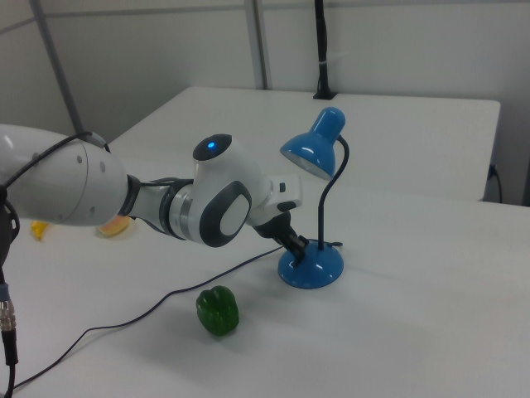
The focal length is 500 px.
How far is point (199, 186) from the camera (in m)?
0.785
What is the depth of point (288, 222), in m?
0.934
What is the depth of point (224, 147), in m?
0.785
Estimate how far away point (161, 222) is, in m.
0.831
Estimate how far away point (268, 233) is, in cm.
92.5
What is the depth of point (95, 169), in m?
0.595
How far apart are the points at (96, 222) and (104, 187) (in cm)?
5.1
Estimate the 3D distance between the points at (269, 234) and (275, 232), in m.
0.011
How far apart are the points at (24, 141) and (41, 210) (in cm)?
8.0
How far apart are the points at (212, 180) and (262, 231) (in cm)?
18.4
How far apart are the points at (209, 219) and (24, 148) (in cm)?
29.7
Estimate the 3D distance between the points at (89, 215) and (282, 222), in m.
0.400
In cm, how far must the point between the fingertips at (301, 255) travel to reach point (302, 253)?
2.4
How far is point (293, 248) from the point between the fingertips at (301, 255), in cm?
5.2
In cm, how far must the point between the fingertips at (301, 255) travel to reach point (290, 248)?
6.6
